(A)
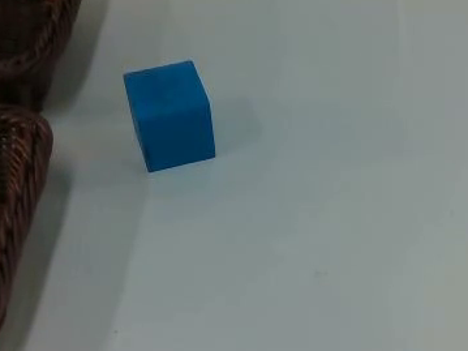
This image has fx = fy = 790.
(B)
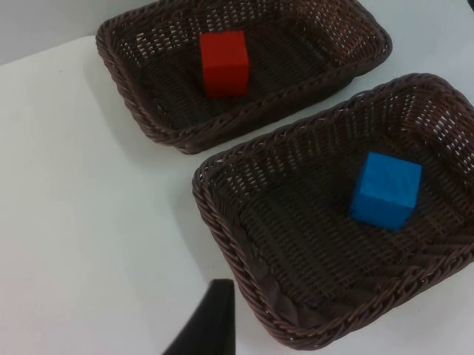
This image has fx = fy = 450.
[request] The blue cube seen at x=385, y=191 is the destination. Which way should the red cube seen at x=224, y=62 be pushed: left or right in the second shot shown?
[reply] right
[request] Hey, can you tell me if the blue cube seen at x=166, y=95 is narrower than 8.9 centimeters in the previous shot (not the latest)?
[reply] Yes
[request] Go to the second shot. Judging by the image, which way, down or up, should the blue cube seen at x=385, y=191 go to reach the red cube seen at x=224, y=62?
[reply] up
